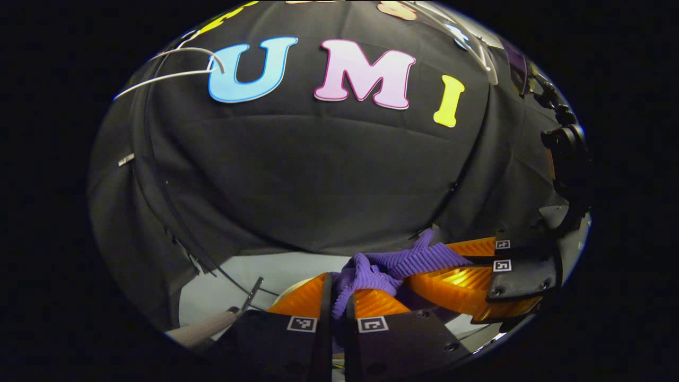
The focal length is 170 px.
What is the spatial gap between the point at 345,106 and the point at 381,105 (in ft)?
0.36

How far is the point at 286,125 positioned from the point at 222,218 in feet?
1.68

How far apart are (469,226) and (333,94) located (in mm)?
905

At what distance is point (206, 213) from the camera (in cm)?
56.4

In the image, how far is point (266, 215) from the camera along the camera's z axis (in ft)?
2.03

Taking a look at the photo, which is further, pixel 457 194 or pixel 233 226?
pixel 457 194

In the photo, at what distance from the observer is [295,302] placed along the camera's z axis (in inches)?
3.73

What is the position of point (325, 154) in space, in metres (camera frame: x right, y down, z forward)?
(-0.040, -0.134, 0.506)

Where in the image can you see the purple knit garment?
(372, 270)

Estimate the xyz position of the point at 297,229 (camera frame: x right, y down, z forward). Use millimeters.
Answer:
(-175, 175, 688)

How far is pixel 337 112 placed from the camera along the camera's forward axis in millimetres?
433

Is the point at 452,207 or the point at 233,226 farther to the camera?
the point at 452,207

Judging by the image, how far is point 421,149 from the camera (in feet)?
1.78

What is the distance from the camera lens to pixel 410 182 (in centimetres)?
62.5

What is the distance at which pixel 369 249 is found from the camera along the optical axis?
86.1 centimetres

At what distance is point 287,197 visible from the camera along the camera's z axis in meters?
0.58

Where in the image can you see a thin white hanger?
[175,75]

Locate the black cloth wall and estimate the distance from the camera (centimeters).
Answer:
[318, 175], 54.7 centimeters

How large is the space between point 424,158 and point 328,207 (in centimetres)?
42.4

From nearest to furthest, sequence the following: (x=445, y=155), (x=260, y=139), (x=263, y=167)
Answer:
(x=260, y=139)
(x=263, y=167)
(x=445, y=155)
